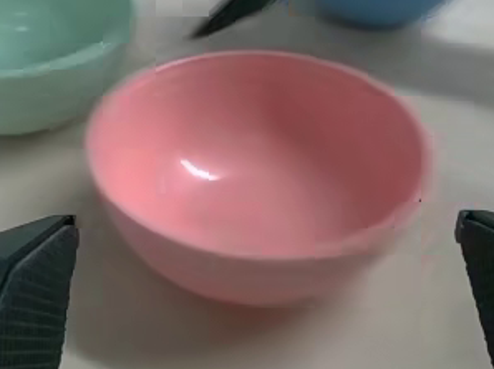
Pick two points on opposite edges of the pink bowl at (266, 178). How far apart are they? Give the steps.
Real size ≈ 12.2 cm
Endpoints: (90, 168), (426, 188)
Size in pixels = √((426 - 90)² + (188 - 168)²) = 337 px
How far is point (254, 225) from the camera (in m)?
0.274
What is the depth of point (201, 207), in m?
0.283
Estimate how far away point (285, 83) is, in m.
0.297
